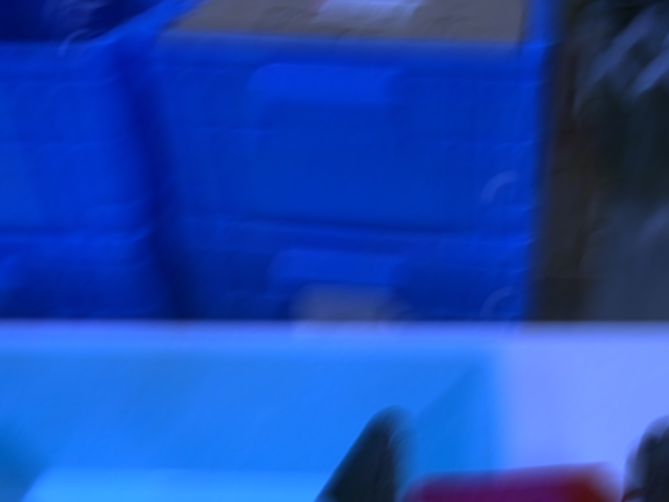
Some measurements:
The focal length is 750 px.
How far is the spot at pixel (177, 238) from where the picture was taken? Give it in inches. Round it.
about 26 inches
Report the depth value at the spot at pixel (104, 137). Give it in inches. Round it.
about 24 inches
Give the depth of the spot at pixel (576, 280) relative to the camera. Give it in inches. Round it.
about 42 inches
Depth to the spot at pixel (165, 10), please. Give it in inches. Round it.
about 27 inches
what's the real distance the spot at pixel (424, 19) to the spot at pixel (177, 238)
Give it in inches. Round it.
about 11 inches
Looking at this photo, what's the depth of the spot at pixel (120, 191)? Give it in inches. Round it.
about 25 inches
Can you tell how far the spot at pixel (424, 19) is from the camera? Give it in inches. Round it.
about 27 inches
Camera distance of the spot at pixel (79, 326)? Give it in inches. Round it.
about 27 inches
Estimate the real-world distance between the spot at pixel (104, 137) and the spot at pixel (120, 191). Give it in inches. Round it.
about 2 inches
